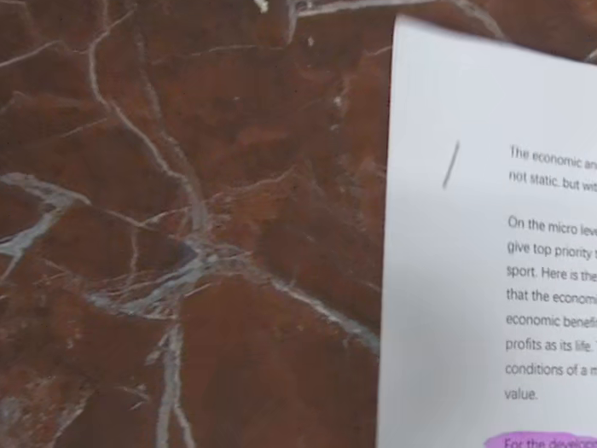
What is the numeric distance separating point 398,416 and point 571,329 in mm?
58

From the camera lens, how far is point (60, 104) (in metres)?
0.227

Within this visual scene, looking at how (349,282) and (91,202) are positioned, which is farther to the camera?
(91,202)

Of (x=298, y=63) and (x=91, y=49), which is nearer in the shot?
(x=298, y=63)

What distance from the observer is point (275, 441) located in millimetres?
175

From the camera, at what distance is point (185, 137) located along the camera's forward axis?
0.696 ft

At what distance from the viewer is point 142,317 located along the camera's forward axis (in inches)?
7.78

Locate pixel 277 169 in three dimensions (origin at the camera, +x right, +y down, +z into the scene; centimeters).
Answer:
(-0.5, -1.6, 20.1)

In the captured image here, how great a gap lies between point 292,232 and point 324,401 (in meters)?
0.051

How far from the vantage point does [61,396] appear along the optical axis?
0.197m

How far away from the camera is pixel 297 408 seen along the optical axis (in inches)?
6.94

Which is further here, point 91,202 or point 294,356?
point 91,202

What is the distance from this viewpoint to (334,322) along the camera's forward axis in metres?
0.181

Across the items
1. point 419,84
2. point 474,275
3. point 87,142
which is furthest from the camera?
point 87,142

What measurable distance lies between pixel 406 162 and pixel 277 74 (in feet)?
0.174

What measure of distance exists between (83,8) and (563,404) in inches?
8.02

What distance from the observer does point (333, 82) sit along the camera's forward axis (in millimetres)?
205

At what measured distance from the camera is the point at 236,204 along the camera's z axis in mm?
201

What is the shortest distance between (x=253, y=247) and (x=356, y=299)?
0.036 m

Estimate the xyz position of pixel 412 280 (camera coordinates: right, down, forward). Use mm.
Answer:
(35, 16, 177)

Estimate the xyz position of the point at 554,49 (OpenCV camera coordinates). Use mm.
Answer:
(87, -57, 188)

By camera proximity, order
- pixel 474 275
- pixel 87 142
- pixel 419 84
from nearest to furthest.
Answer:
1. pixel 474 275
2. pixel 419 84
3. pixel 87 142

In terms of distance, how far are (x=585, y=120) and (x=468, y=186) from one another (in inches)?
1.79
